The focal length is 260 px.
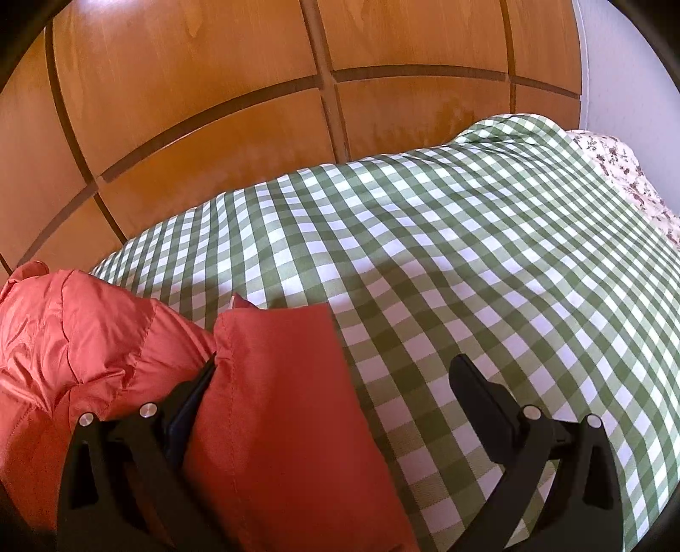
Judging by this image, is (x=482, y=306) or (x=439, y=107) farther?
(x=439, y=107)

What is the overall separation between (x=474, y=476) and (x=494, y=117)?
50.4 cm

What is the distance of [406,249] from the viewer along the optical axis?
21.3cm

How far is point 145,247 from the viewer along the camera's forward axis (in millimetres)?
306

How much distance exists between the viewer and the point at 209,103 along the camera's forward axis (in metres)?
0.243

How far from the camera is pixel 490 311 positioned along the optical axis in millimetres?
157

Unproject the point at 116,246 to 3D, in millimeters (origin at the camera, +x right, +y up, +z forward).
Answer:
(-367, 66, 326)

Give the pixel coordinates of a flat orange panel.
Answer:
(281, 382)

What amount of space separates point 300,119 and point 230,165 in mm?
116

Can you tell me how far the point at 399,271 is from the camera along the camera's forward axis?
0.648ft

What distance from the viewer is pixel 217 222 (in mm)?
299

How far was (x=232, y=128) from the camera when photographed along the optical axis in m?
0.281

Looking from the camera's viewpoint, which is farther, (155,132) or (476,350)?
(155,132)

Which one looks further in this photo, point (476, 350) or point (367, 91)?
point (367, 91)

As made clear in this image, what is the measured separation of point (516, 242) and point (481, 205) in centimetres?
6.1

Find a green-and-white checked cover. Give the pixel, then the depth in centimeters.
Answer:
(489,263), 19.2 centimeters

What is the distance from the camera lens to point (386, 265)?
0.205m

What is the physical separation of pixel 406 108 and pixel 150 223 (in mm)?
440

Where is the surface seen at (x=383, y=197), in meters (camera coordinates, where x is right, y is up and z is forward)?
(0.054, 0.096, 0.270)

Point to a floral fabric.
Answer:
(625,170)
